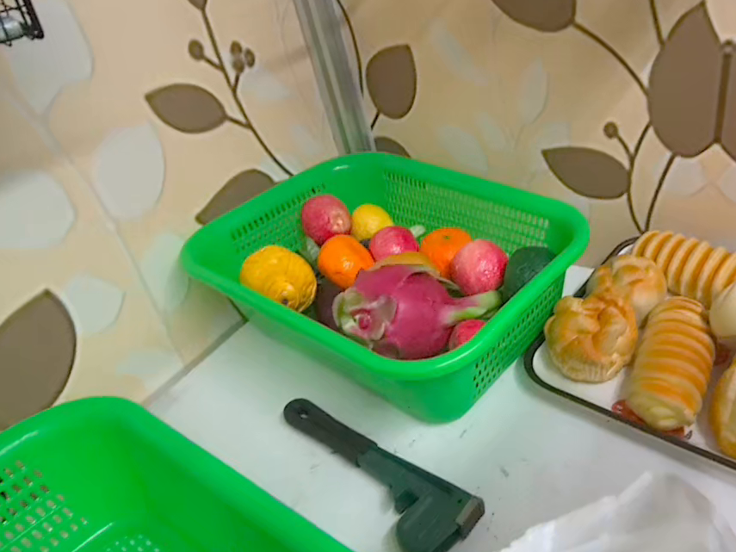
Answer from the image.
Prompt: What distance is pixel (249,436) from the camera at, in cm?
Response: 56.5 centimeters.

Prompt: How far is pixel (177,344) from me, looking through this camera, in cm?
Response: 69.9 centimeters.

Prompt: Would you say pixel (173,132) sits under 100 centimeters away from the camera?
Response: Yep.

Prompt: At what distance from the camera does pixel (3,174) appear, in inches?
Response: 22.6 inches.

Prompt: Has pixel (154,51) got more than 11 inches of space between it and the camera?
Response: Yep.

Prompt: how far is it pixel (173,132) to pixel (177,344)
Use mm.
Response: 202 millimeters.

